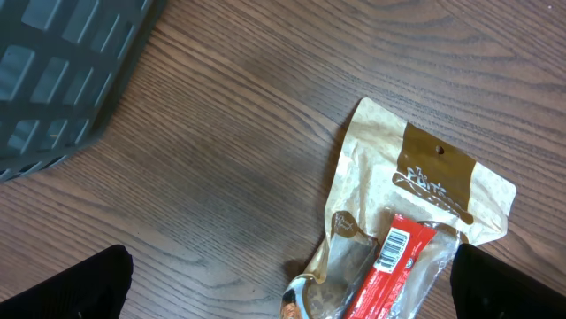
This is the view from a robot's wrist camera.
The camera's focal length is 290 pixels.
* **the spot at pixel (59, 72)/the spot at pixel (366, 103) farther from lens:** The spot at pixel (366, 103).
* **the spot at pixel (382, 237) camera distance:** 209 mm.
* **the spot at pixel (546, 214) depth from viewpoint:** 248 mm.
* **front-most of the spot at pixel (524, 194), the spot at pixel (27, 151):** The spot at pixel (27, 151).
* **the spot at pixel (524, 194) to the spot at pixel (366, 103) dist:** 160 mm.
